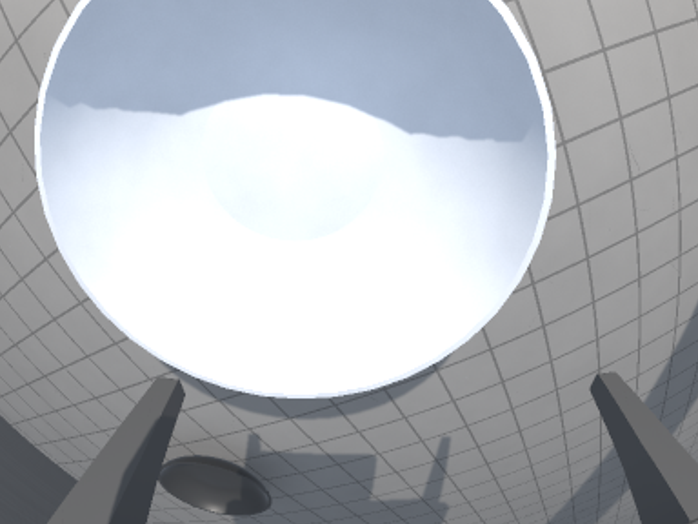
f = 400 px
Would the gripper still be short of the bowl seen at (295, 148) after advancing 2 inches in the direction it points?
Yep.
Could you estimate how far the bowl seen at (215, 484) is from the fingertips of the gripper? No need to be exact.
12 inches.
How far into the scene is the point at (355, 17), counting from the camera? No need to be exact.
5 inches.
